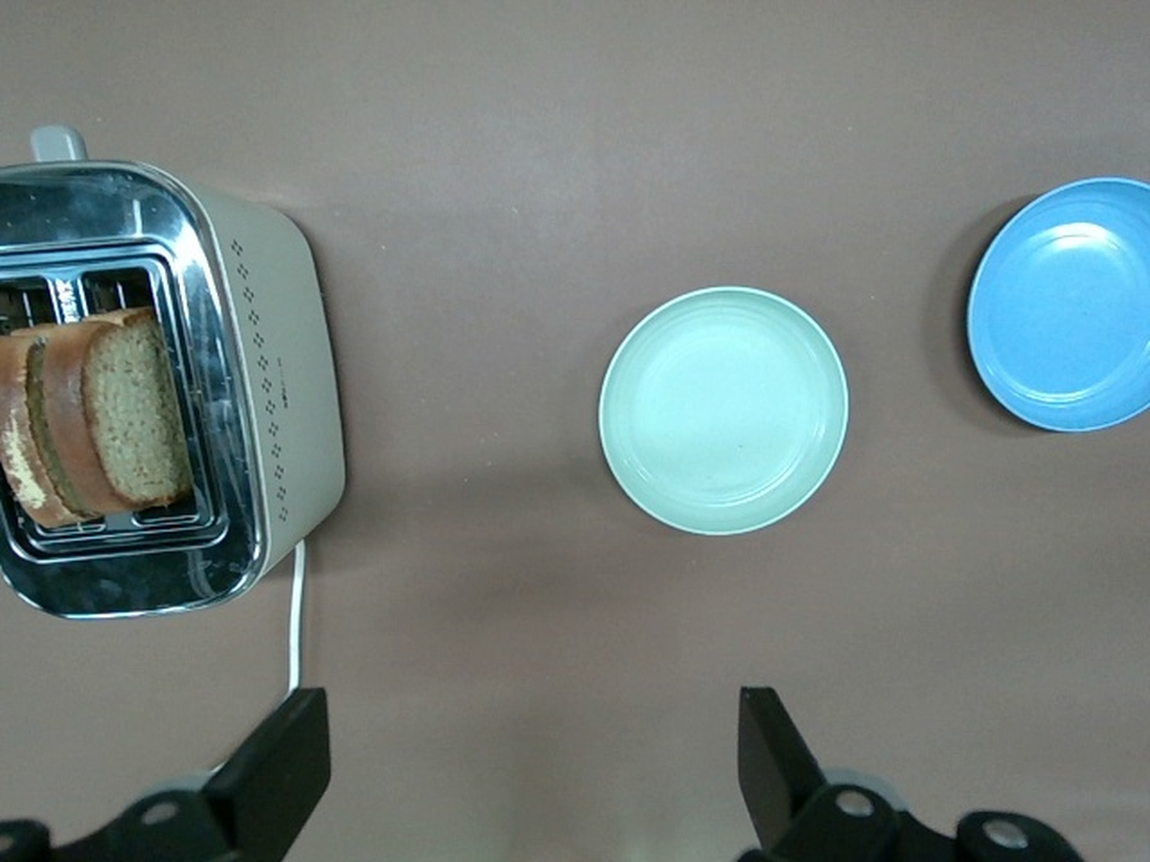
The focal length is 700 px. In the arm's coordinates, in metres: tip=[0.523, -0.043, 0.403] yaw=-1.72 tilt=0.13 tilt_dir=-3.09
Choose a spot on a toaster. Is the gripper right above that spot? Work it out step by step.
Toaster: pixel (97, 234)
Going straight down, the gripper lands at: (554, 407)
Error right in the picture ≈ -0.229 m
Error up in the picture ≈ 0.127 m
Picture right, in the arm's axes = (cos(yaw), sin(yaw)) = (cos(-1.72), sin(-1.72)) = (-0.149, -0.989)
Picture up, in the arm's axes = (-sin(yaw), cos(yaw)) = (0.989, -0.149)
Move = error right * picture right + error up * picture up = -0.229 * (-0.149, -0.989) + 0.127 * (0.989, -0.149) = (0.160, 0.208) m
Target = tip + move = (0.523, -0.043) + (0.160, 0.208) = (0.683, 0.165) m
Length of the move = sqrt(0.160^2 + 0.208^2) = 0.262 m
Lined up (within 0.02 m)? 0.262 >= 0.02, so no
